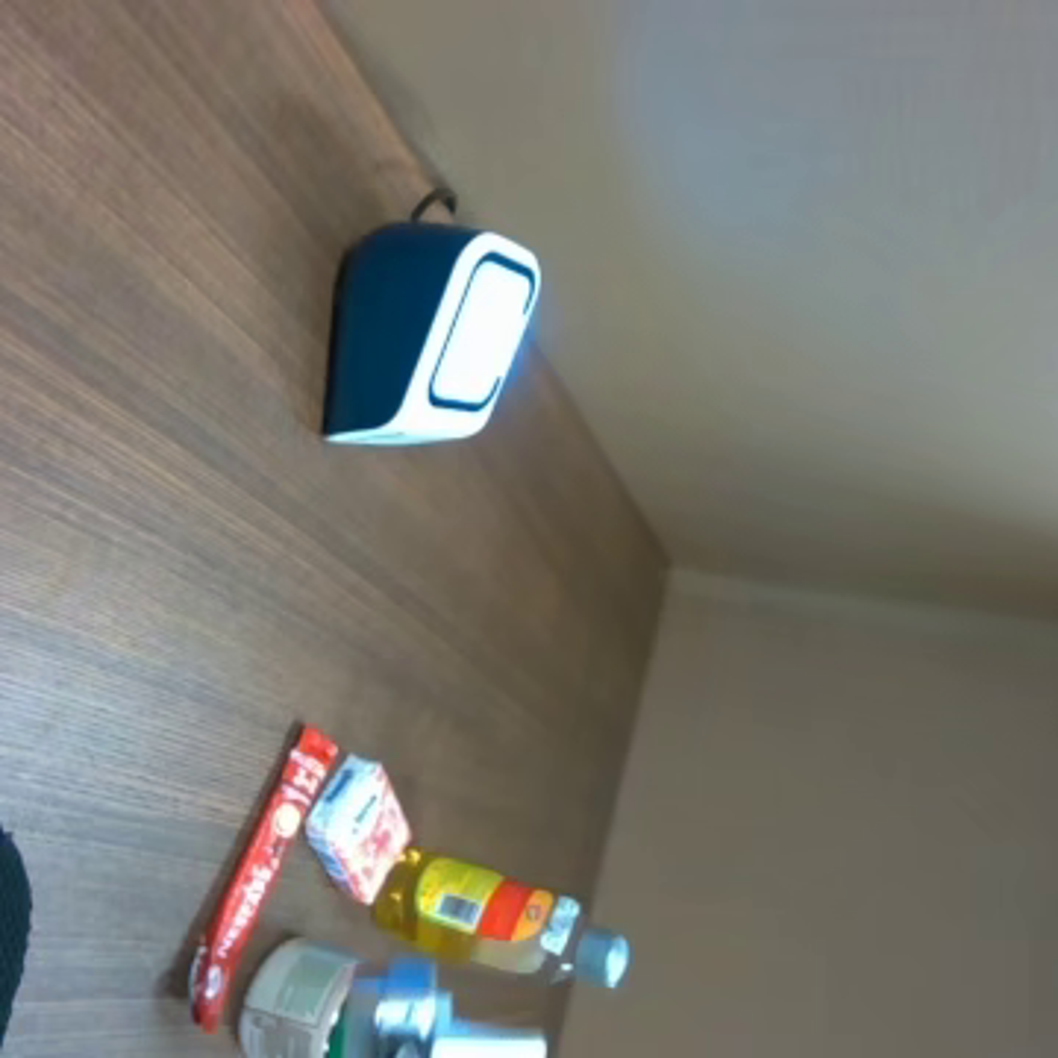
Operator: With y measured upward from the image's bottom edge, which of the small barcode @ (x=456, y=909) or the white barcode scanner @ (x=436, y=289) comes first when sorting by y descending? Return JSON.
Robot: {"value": "the white barcode scanner"}
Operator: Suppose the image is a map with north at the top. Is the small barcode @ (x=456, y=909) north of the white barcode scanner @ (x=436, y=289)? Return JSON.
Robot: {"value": "no"}
